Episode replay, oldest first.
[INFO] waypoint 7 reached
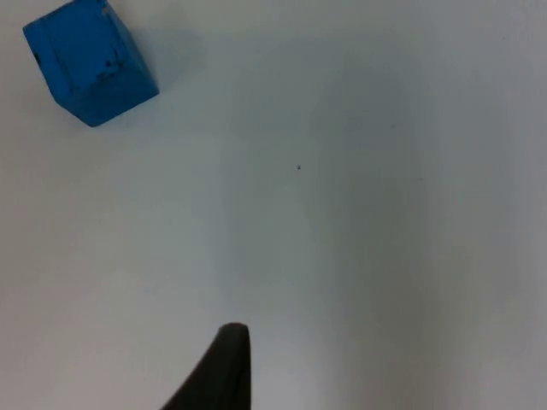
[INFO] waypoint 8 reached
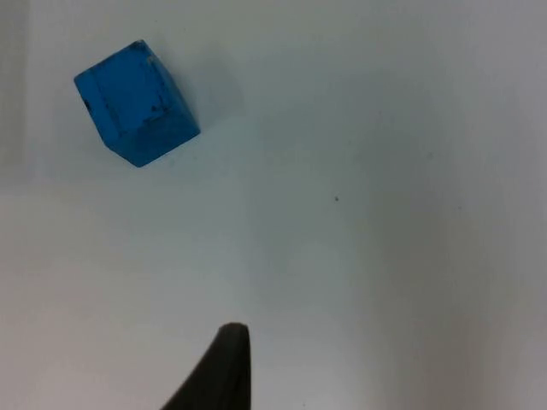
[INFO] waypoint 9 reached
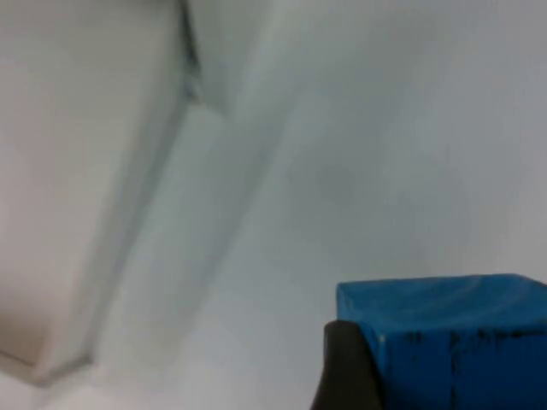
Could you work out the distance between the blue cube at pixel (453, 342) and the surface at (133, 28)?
25.9 centimeters
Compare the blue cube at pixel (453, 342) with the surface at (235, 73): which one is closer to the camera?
The blue cube at pixel (453, 342)
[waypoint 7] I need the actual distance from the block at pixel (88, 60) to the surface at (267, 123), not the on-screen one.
10.8 centimeters
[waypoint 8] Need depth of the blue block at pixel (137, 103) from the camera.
30.4 centimeters
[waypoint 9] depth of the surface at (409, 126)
32.4 centimeters
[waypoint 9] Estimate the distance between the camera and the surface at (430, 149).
32.2 centimeters
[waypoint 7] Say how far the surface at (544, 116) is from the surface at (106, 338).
29.4 centimeters
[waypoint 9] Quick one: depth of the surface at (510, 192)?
32.2 centimeters
